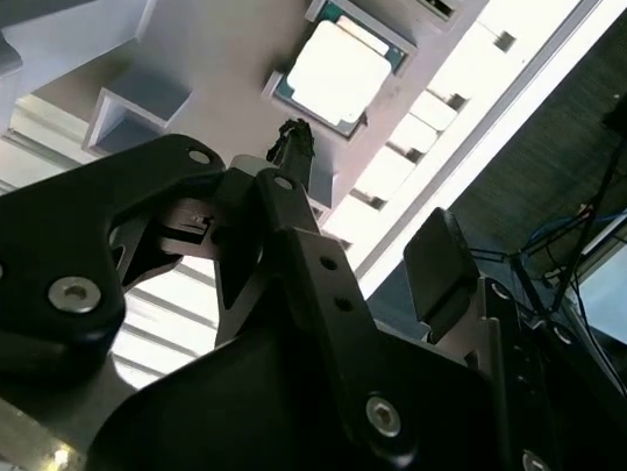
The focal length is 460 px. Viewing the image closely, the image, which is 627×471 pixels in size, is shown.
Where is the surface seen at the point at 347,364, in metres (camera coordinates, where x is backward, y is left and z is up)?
(-0.071, -0.005, -0.020)

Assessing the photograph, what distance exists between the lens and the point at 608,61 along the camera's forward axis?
1.009 m

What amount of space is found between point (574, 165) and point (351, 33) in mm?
1159

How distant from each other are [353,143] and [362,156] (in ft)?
0.037

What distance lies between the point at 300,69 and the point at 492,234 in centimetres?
119.7

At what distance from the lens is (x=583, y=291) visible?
1.228 metres

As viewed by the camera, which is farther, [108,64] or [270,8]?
[108,64]

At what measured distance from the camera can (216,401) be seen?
66 millimetres

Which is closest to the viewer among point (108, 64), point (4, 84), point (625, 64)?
point (4, 84)

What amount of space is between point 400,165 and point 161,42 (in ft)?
0.497

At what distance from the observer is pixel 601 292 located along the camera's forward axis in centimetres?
122.9

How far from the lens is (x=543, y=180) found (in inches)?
47.17

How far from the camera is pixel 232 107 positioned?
259 millimetres

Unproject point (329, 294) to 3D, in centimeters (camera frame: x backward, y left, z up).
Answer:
(-8.4, -0.3, -1.1)

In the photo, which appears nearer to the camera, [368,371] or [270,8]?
[368,371]

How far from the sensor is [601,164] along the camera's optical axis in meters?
1.159

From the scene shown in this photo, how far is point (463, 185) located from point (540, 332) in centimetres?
18.9

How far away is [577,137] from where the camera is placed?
3.677 feet

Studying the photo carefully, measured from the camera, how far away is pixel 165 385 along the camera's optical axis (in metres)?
0.066

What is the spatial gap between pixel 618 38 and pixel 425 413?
1.218 metres

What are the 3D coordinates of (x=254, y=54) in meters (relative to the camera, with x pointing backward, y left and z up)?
(-0.241, 0.031, 0.096)

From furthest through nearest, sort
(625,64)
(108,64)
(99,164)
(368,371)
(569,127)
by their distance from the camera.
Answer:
(569,127)
(625,64)
(108,64)
(99,164)
(368,371)

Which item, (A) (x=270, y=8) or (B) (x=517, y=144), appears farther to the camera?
(B) (x=517, y=144)
